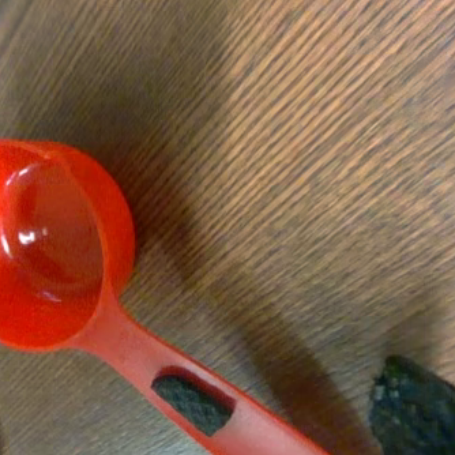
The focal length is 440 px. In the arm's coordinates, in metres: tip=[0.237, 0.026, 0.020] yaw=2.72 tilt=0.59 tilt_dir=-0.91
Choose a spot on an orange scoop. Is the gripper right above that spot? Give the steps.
Orange scoop: pixel (30, 233)
Spot straight below the gripper: (236, 324)
Error right in the image ≈ -0.065 m
Error up in the image ≈ 0.020 m
Image right, in the arm's axes = (cos(yaw), sin(yaw)) = (cos(2.72), sin(2.72)) = (-0.912, 0.409)
Image up, in the arm's axes = (-sin(yaw), cos(yaw)) = (-0.409, -0.912)
Move = error right × image right + error up × image up = -0.065 × (-0.912, 0.409) + 0.020 × (-0.409, -0.912) = (0.051, -0.045) m
New position = tip + move = (0.237, 0.026) + (0.051, -0.045) = (0.288, -0.019) m
Distance to move = √(0.051² + (-0.045)²) = 0.068 m
Lined up (within 0.02 m)? 0.068 ≥ 0.02, so no
